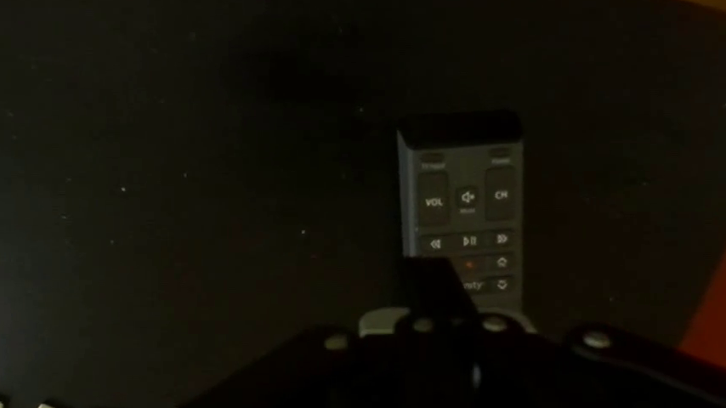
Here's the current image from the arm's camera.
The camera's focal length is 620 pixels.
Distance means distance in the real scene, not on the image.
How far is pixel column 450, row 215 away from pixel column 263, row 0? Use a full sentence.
Going straight from pixel column 450, row 215 to pixel column 263, row 0 covers 10.7 centimeters.
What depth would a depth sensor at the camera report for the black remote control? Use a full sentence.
The distance between the lens and the black remote control is 24.5 centimeters.
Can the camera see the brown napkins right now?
No
